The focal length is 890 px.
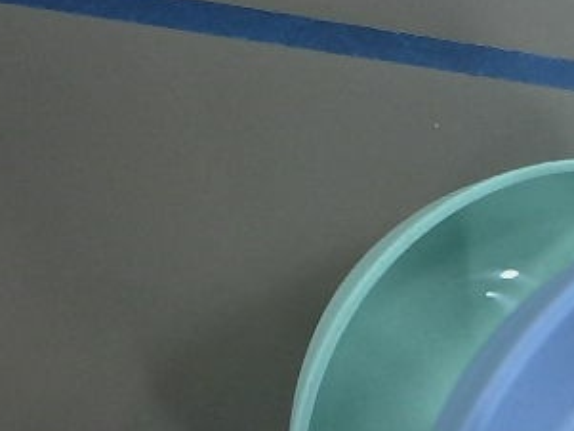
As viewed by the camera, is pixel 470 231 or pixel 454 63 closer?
pixel 470 231

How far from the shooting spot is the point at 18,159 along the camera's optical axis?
0.25m

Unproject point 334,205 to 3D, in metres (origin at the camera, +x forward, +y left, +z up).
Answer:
(0.271, -0.015, 0.003)

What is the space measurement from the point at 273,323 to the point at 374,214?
0.147 ft

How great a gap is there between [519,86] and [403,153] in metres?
0.04

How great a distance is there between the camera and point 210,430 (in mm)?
271

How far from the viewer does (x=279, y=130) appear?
0.27m

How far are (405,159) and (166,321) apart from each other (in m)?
0.09

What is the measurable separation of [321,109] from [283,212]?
33 mm

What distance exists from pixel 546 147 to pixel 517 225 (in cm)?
4.2

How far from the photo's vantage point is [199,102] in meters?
0.26

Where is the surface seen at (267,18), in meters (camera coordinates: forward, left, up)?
(0.261, 0.006, 0.059)

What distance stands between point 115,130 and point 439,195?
100mm

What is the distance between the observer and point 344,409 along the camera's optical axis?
255 millimetres

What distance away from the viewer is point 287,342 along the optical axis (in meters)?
0.27

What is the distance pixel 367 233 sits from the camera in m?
0.27

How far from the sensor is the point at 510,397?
0.686ft

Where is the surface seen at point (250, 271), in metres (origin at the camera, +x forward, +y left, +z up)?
(0.268, 0.011, -0.017)

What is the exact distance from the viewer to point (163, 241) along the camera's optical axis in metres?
0.26

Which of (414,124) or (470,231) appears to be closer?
(470,231)
